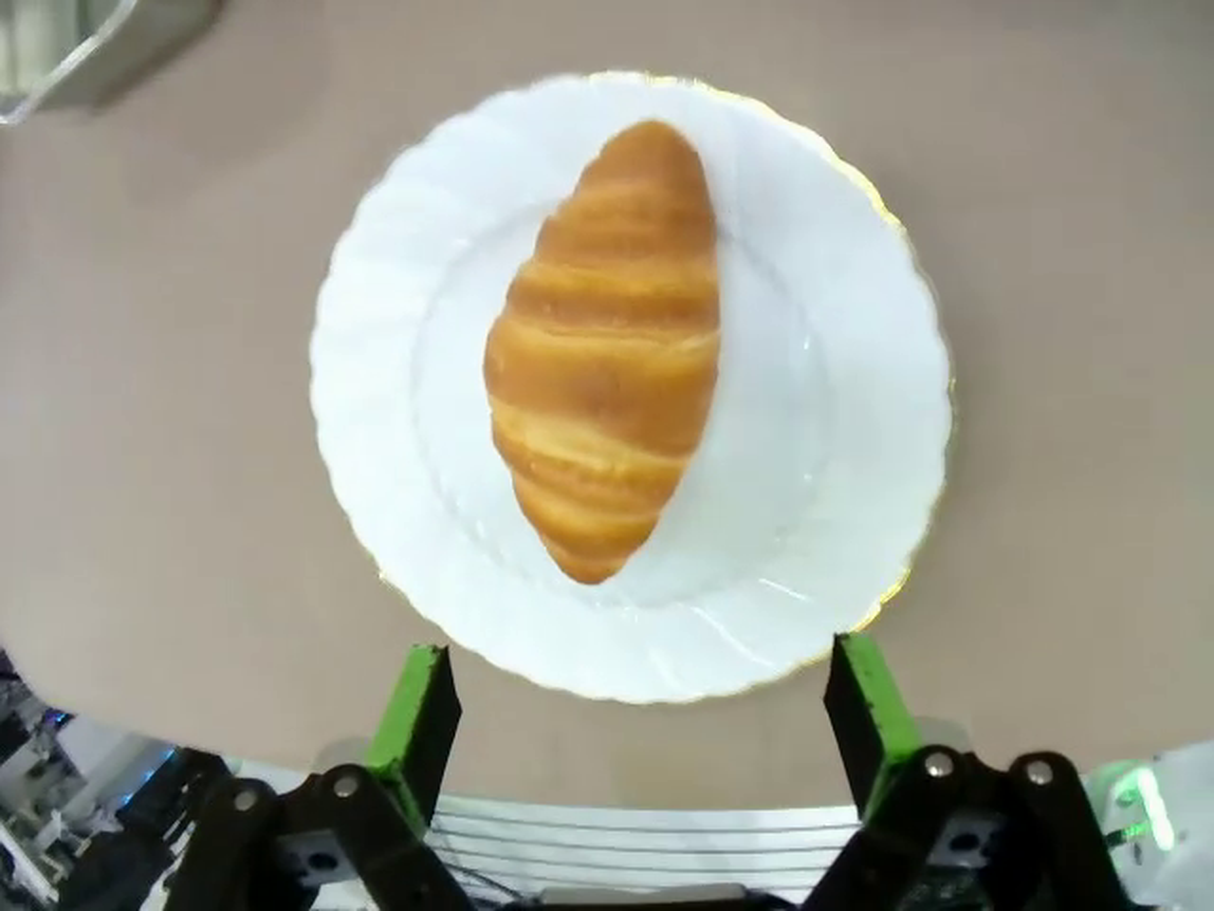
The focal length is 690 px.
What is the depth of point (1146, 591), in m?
0.206
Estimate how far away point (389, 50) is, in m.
0.196
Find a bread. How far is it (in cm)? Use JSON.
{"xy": [604, 340], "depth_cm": 17.3}
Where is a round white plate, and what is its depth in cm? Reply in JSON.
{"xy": [799, 513], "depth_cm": 22.1}
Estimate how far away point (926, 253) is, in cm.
18.7
